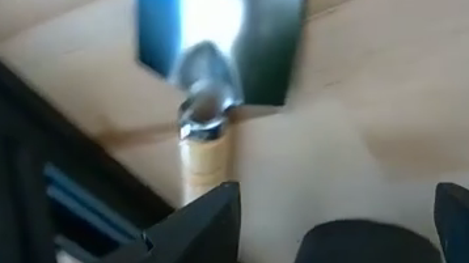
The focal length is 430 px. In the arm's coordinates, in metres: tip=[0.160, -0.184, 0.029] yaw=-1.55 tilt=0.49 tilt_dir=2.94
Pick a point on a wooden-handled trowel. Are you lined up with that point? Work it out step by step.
Wooden-handled trowel: pixel (218, 13)
Where the gripper would land: (341, 107)
Gap right in the image ~ -0.034 m
Gap up in the image ~ 0.033 m
Image right, in the arm's axes = (cos(yaw), sin(yaw)) = (cos(-1.55), sin(-1.55)) = (0.021, -1.000)
Image up, in the arm's axes = (-sin(yaw), cos(yaw)) = (1.000, 0.021)
Move = gap right * image right + gap up * image up = -0.034 * (0.021, -1.000) + 0.033 * (1.000, 0.021) = (0.032, 0.035) m
Goal = tip + move = (0.160, -0.184) + (0.032, 0.035) = (0.192, -0.149) m
Length of the move = sqrt(0.032**2 + 0.035**2) = 0.047 m
Lined up (within 0.02 m)? 0.047 >= 0.02, so no
